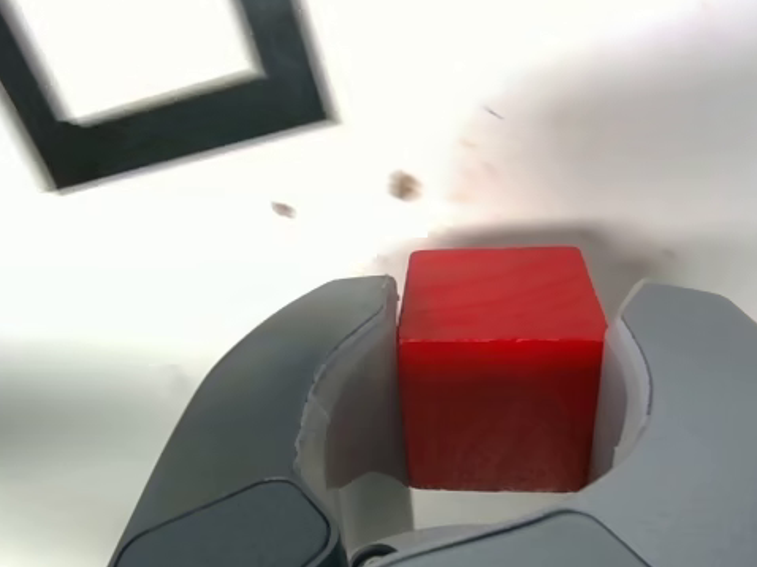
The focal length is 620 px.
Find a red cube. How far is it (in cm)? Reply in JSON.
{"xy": [474, 401], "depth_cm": 12.1}
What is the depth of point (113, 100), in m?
0.18
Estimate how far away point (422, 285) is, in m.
0.14
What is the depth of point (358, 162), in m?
0.18
